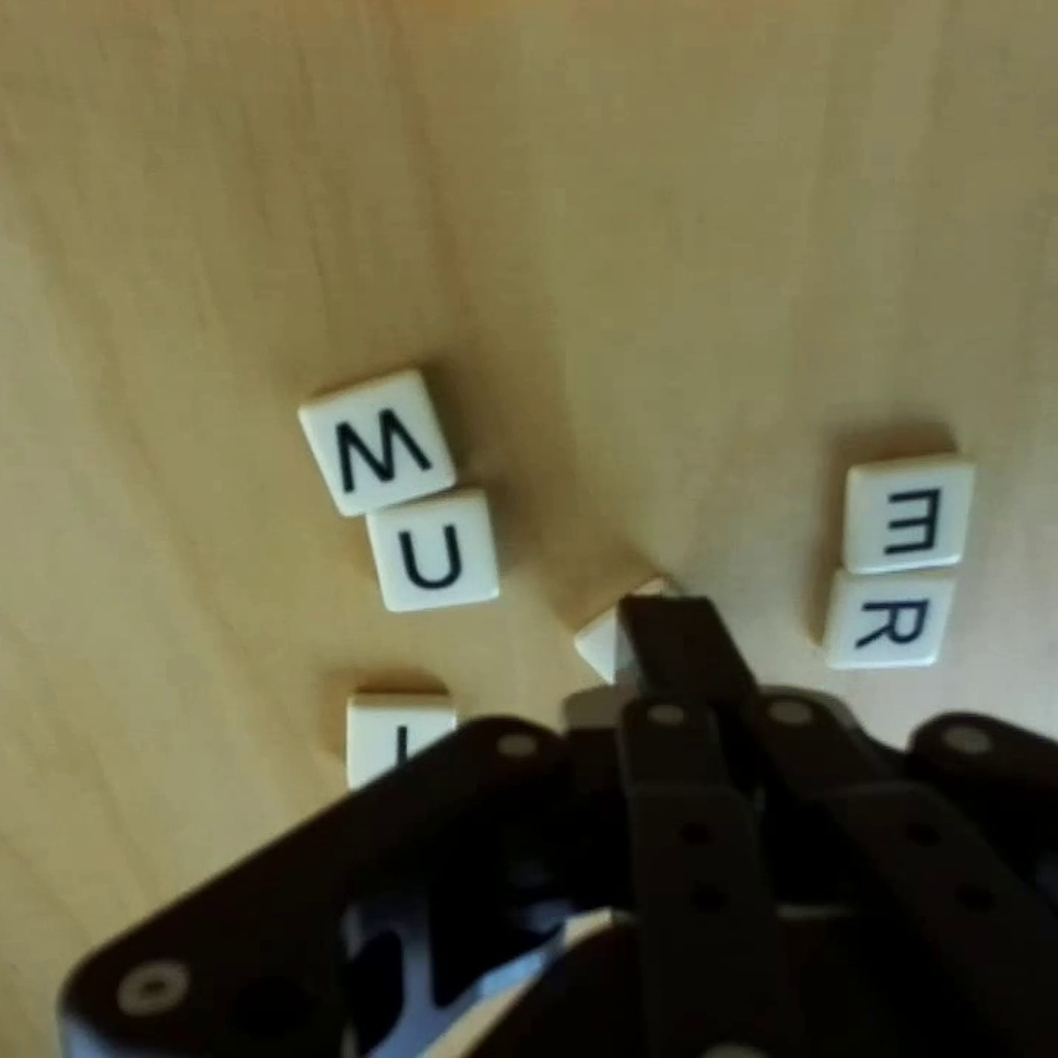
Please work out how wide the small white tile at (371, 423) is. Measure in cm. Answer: approx. 1.8 cm
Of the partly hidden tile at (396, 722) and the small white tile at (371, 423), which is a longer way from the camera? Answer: the partly hidden tile
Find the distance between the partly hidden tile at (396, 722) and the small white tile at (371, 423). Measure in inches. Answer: approx. 2.2 in
